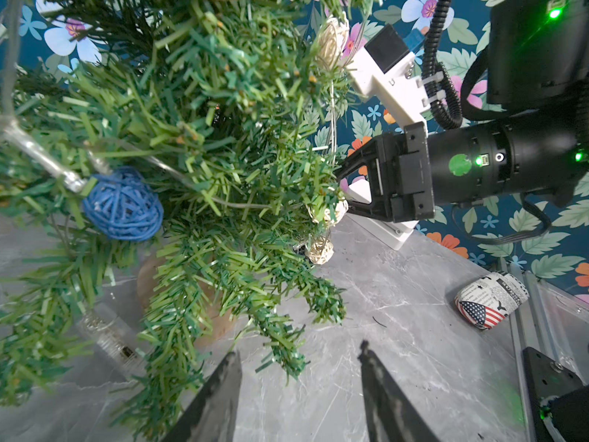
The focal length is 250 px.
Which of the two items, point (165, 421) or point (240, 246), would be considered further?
point (240, 246)

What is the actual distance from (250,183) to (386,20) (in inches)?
20.62

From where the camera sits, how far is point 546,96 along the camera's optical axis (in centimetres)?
14.6

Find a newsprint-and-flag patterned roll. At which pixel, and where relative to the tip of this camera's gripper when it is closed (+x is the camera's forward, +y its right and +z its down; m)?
[490, 302], offset (0.267, 0.294, 0.065)

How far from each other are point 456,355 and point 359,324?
140mm

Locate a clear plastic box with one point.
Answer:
(108, 336)

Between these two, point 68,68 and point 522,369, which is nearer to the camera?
point 522,369

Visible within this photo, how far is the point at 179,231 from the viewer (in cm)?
18.0

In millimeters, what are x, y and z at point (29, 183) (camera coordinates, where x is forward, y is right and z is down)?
(93, -96, -13)

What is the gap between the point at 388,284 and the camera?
397 millimetres

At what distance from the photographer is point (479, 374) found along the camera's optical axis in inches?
12.38

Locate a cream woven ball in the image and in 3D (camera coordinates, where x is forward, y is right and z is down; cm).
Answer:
(326,212), at (14.0, 1.8, -0.5)

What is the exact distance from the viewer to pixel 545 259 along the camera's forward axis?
0.46 meters

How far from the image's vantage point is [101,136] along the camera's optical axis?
0.334ft

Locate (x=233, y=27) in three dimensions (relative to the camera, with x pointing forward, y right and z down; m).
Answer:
(0.099, -0.024, -0.072)

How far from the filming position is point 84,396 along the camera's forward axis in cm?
21.7

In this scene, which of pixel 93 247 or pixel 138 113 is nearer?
pixel 138 113

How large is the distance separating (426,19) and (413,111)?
1.270 ft

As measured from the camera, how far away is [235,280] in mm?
171

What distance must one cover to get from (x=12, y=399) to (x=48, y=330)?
0.03m
